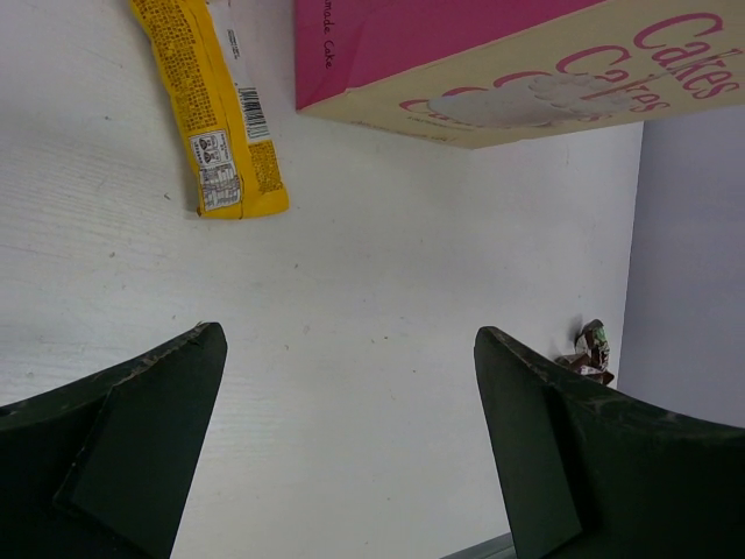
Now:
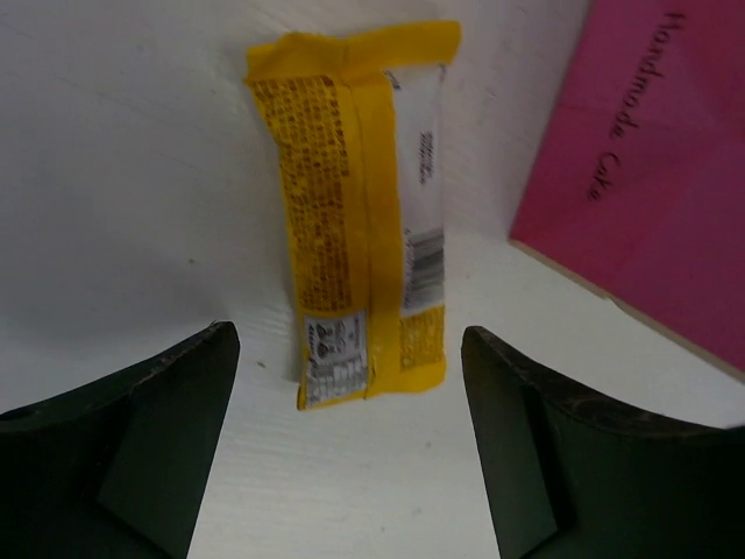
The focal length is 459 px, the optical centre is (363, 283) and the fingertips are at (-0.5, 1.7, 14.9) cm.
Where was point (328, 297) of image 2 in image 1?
[202, 117]
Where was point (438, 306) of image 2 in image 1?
[269, 140]
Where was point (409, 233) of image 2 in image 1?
[237, 85]
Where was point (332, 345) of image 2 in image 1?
[212, 152]
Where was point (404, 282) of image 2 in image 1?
[243, 115]
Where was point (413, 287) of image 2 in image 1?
[250, 123]
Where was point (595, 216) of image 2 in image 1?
[333, 74]
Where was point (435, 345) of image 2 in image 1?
[275, 173]
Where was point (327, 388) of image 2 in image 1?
[217, 192]
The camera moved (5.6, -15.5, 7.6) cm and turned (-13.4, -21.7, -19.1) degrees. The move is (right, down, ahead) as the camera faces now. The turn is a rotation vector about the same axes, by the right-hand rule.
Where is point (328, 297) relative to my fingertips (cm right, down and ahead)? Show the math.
Match in image 1: (202, 117)
Lens distortion: small
Corrected for the turn = (202, 117) rotated by (13.4, 21.7, 19.1) degrees = (458, -28)
Shift in y = -28 - 297 = -325 px
Pixels from centre = -28 - 283 = -311 px
Depth = (focal length · move down - pixels from centre · move ahead) / shift = (459 · (-15.5) - (-311) · 7.6) / (-325) = (-7114.5 - (-2363.6)) / (-325) = -4750.9 / (-325) = 14.6 cm
Right of the camera = (x - centre x) · depth / focal length = (328 - 363) · 14.6 / 459 = -1.1 cm
Down from the camera = (y - centre y) · depth / focal length = (297 - 283) · 14.6 / 459 = 0.4 cm
Offset = (right, down, depth) - fingertips = (-1.1, 0.4, 14.6) - (-0.5, 1.7, 14.9) = (-0.6, -1.3, -0.3) cm
If I closed now, would that point be between the fingertips? maybe
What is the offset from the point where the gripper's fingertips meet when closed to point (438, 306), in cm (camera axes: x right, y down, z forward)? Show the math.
Match in image 1: (269, 140)
Lens distortion: small
Corrected for the turn = (269, 140) rotated by (13.4, 21.7, 19.1) degrees = (521, 12)
Shift in y = 12 - 306 = -294 px
Pixels from centre = 12 - 283 = -271 px
Depth = (focal length · move down - pixels from centre · move ahead) / shift = (459 · (-15.5) - (-271) · 7.6) / (-294) = (-7114.5 - (-2059.6)) / (-294) = -5054.9 / (-294) = 17.2 cm
Right of the camera = (x - centre x) · depth / focal length = (438 - 363) · 17.2 / 459 = 2.8 cm
Down from the camera = (y - centre y) · depth / focal length = (306 - 283) · 17.2 / 459 = 0.9 cm
Offset = (right, down, depth) - fingertips = (2.8, 0.9, 17.2) - (-0.5, 1.7, 14.9) = (3.3, -0.8, 2.3) cm
If I closed now, would that point be between the fingertips? no
